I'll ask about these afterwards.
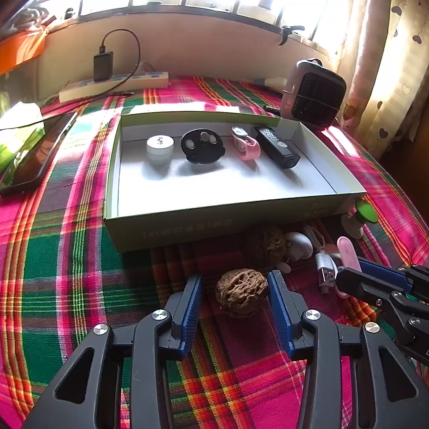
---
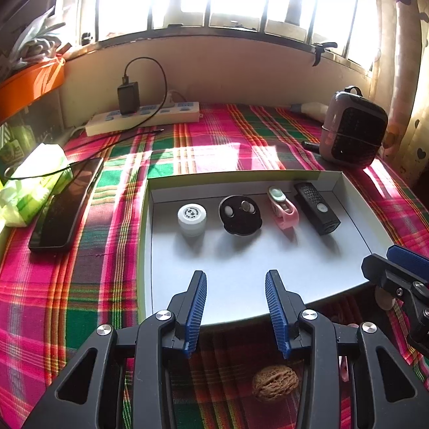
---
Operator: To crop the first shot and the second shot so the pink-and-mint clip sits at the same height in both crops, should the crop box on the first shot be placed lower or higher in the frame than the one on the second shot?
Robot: Higher
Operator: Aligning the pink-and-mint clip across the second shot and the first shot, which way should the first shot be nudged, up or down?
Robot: Down
